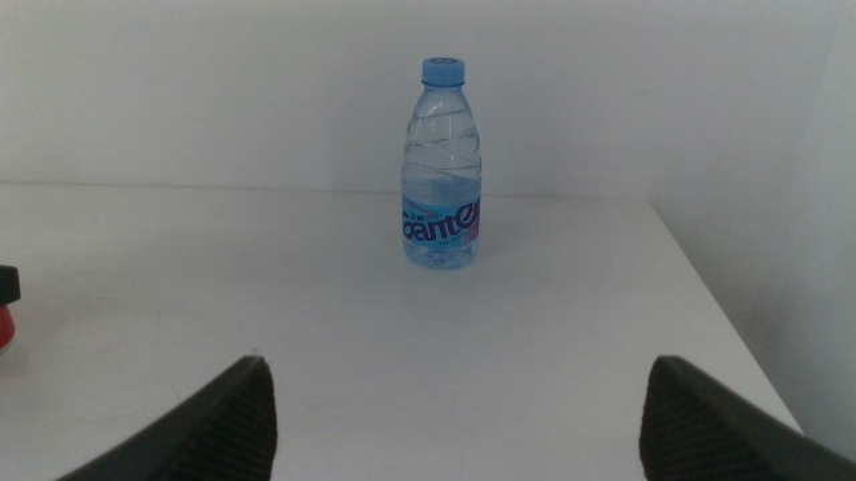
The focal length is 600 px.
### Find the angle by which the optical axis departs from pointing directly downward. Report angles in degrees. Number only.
63

